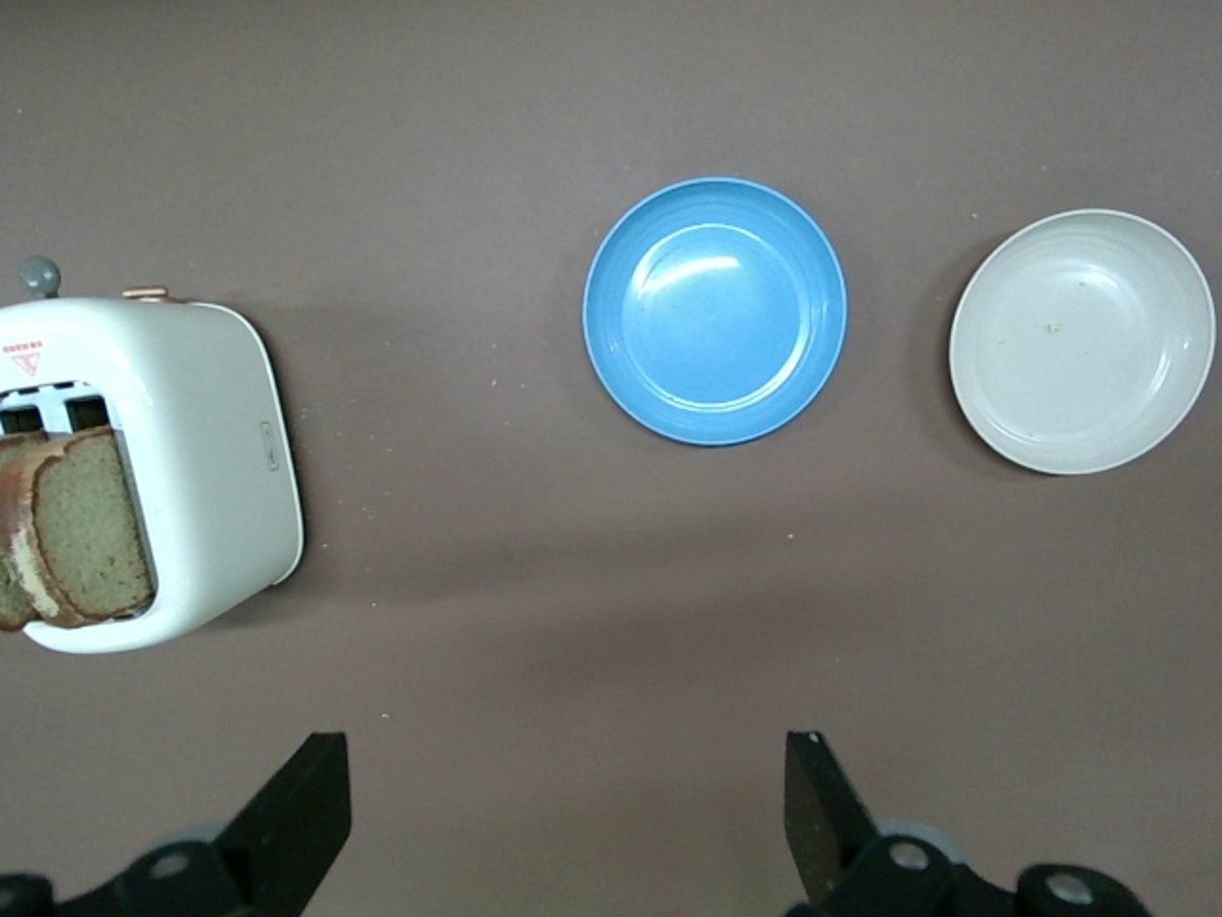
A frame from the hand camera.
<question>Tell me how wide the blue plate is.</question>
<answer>Roughly 19.8cm.</answer>
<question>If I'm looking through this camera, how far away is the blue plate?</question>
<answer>Roughly 57.2cm.</answer>
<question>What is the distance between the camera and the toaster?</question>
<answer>Roughly 45.2cm.</answer>
